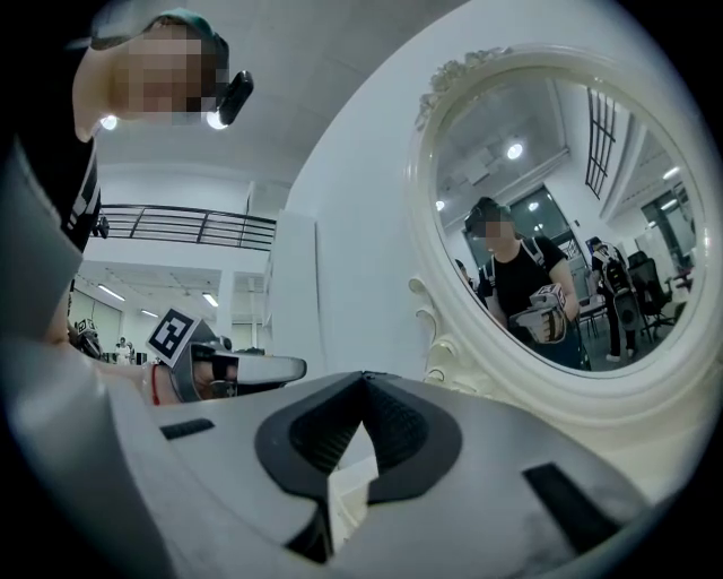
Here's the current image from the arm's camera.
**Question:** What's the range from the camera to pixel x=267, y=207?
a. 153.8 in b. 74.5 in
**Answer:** a

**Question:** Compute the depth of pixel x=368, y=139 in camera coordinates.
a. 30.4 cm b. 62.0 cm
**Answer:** b

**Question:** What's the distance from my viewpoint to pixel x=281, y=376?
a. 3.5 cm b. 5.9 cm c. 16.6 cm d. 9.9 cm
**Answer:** c

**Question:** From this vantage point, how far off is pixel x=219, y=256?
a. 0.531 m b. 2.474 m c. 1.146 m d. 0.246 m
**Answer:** b

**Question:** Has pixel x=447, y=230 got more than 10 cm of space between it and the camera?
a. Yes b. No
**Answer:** a

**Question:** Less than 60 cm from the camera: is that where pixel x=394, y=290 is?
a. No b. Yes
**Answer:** b

